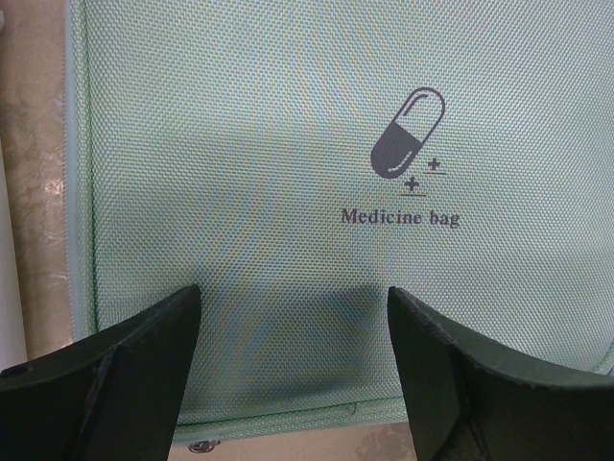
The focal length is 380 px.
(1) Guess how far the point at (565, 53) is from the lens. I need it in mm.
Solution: Approximately 162 millimetres
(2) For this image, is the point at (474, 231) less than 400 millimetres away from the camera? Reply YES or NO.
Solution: YES
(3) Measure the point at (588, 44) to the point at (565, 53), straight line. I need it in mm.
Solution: Approximately 14 millimetres
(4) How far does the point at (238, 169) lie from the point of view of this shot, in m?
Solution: Approximately 0.14 metres
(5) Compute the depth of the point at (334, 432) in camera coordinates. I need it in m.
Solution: Approximately 0.25 metres
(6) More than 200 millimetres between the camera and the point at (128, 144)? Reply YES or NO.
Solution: NO
